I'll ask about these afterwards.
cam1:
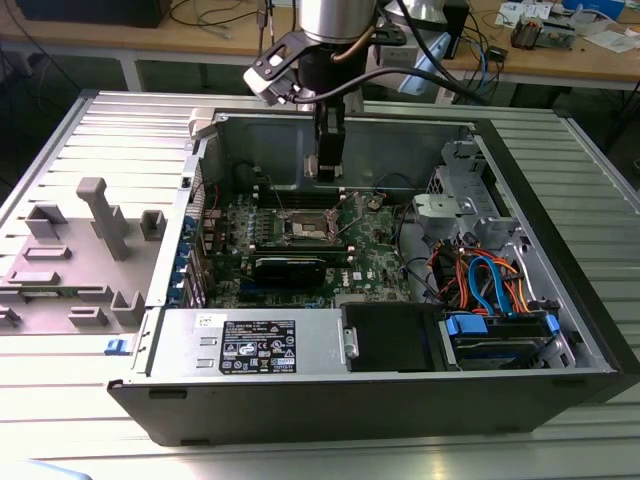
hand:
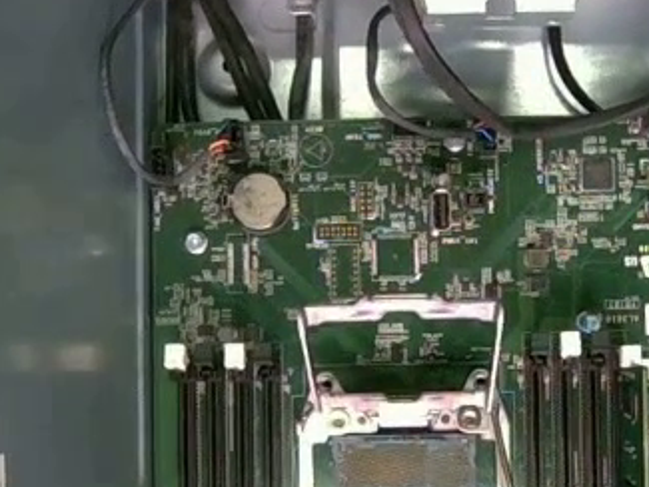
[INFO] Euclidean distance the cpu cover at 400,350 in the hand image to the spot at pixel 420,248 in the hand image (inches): 1.5
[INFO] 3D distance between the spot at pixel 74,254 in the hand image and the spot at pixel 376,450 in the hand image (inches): 4.8
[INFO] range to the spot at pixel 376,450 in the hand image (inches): 11.0
